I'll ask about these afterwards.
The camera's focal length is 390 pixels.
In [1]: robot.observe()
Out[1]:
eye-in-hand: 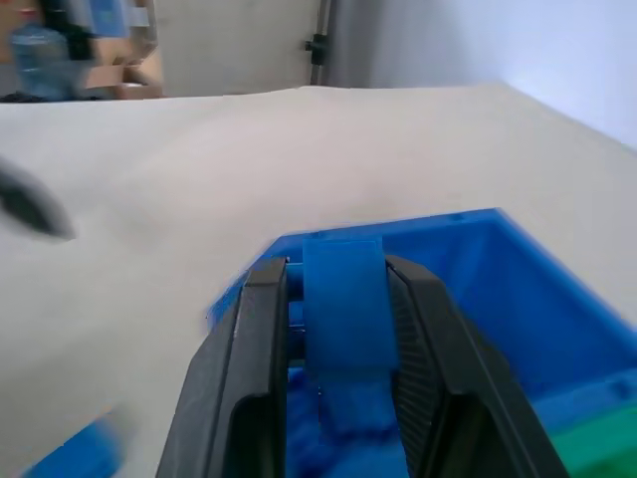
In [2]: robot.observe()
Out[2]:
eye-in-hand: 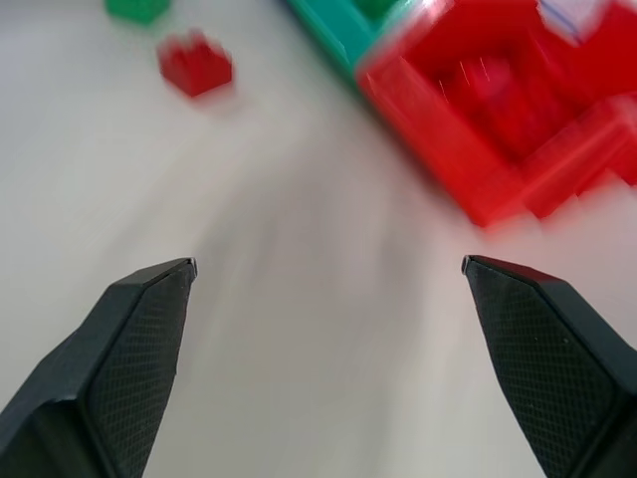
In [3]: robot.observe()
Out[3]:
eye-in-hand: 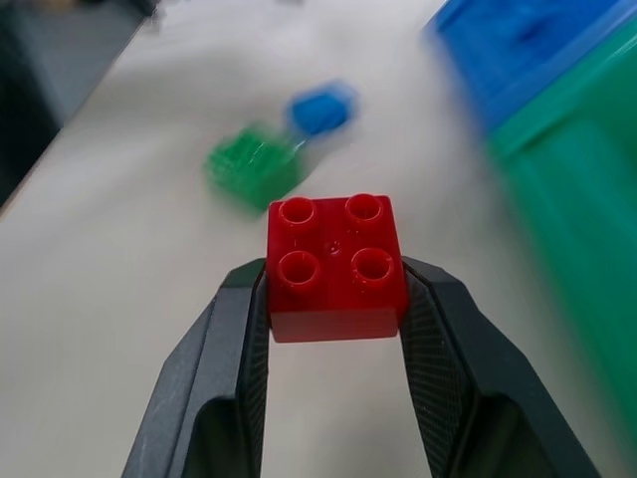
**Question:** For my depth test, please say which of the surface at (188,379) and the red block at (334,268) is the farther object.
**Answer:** The red block at (334,268)

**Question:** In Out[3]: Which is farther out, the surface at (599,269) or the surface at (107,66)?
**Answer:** The surface at (107,66)

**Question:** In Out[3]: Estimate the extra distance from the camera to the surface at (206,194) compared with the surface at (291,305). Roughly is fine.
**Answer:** 10 centimetres

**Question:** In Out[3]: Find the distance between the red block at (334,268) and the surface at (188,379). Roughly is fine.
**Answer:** 4 centimetres

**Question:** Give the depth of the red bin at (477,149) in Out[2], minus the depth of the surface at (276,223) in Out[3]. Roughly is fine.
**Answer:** 10 centimetres

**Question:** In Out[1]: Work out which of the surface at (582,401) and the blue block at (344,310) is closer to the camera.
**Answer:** The blue block at (344,310)

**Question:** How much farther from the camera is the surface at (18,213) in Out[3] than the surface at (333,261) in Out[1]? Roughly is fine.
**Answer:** 9 centimetres

